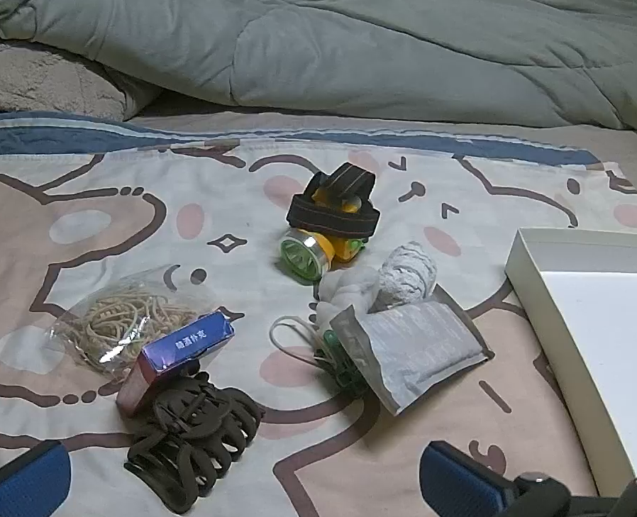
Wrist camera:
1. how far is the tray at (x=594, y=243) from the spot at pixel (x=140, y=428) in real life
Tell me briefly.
Somewhere around 18.5 inches.
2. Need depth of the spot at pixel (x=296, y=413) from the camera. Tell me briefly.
About 14.0 inches.
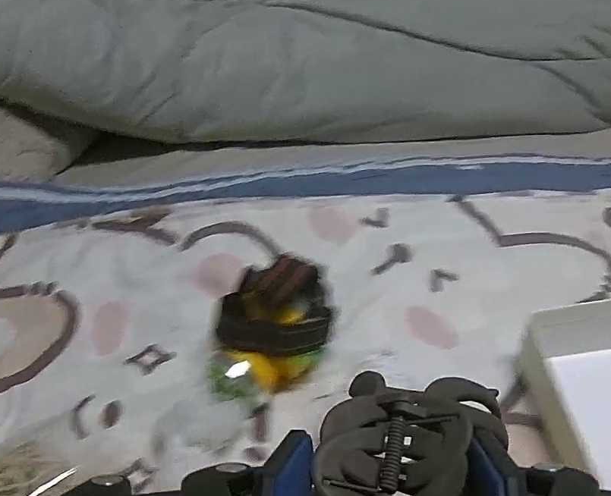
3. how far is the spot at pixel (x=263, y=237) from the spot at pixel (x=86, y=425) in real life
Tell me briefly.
Somewhere around 8.4 inches.
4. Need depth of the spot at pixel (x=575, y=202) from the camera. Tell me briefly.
About 21.4 inches.
